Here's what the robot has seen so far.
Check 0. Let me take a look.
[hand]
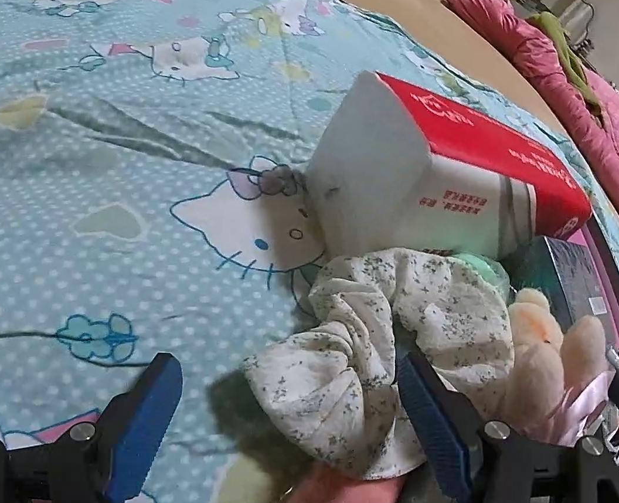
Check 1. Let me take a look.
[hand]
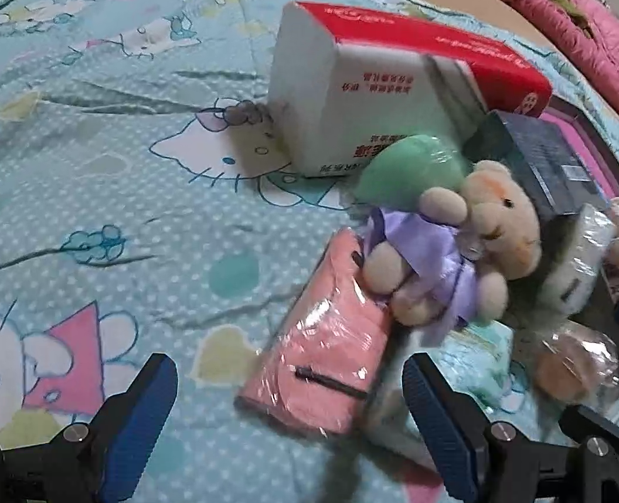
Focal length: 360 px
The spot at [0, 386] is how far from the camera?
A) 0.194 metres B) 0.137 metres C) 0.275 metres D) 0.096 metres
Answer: D
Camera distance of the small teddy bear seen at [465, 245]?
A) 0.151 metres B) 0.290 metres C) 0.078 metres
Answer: A
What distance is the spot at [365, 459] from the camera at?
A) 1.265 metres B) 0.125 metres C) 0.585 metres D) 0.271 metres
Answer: B
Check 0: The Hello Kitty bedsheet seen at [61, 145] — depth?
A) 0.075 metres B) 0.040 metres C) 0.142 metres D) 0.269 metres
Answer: C
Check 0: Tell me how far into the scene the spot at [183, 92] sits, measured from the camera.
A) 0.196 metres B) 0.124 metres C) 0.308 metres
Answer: A
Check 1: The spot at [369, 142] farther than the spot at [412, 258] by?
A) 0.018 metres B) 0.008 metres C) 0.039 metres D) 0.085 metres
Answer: C
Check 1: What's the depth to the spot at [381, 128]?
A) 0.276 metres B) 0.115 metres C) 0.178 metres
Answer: C
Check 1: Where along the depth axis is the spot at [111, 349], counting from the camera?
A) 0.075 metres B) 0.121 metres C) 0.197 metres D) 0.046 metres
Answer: B
